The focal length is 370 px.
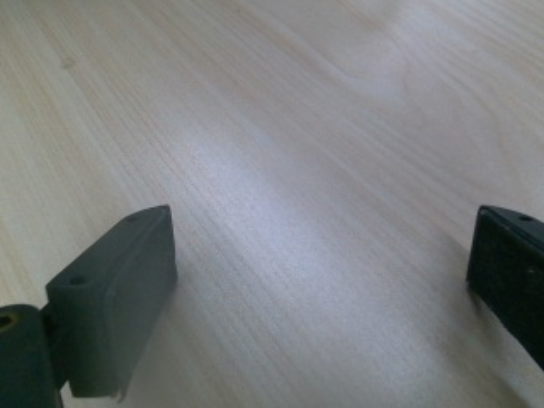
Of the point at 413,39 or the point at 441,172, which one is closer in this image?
the point at 441,172

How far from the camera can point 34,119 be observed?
138mm

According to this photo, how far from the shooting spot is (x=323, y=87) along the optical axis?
0.14 m

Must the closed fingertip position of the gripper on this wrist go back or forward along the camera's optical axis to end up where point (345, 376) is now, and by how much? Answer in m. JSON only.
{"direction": "back", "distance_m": 0.021}

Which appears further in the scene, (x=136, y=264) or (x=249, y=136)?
(x=249, y=136)

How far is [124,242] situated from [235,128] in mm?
69

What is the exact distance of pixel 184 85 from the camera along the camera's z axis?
143 mm

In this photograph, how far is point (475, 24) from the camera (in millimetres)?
152

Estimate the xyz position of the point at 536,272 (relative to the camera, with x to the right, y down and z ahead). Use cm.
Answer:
(4.9, 1.3, 6.6)

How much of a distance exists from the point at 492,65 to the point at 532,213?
6.5cm

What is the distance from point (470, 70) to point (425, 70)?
17mm

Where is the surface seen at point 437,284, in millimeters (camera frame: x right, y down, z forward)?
(46, 23, 101)

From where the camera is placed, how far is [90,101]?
14.1 centimetres

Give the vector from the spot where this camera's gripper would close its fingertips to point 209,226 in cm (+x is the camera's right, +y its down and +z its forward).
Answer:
(-3.3, 0.1, 0.1)

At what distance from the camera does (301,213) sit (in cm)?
11.4

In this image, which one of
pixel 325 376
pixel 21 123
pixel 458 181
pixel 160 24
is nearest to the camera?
pixel 325 376

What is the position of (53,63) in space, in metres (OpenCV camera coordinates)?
(-0.088, -0.057, 0.152)

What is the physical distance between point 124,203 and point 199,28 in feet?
0.28

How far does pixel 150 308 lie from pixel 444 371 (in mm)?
72

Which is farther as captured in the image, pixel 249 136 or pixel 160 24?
pixel 160 24

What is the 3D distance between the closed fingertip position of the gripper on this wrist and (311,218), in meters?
0.003

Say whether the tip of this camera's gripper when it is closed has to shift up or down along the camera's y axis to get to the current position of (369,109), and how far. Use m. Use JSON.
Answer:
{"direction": "up", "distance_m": 0.041}

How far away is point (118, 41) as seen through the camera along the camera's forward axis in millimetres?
157

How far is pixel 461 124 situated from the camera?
0.417 feet

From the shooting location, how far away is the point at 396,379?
3.54 inches

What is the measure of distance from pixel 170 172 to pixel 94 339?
0.228ft

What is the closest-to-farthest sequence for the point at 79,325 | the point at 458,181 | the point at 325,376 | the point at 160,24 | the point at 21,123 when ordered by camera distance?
the point at 79,325, the point at 325,376, the point at 458,181, the point at 21,123, the point at 160,24
